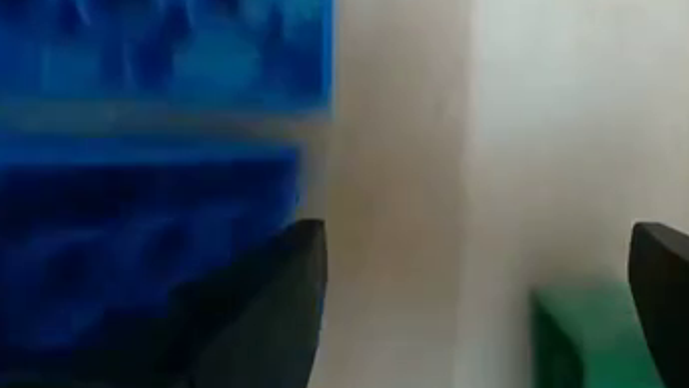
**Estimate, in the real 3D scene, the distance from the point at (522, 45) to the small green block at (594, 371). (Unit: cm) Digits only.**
6.0

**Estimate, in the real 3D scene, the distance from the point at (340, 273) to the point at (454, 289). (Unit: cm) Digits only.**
2.2

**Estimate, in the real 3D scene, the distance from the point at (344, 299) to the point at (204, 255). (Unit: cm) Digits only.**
3.7

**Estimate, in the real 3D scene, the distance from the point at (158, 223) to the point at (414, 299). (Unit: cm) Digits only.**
5.3

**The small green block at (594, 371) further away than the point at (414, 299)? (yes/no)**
no

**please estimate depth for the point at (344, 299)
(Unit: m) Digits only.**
0.127

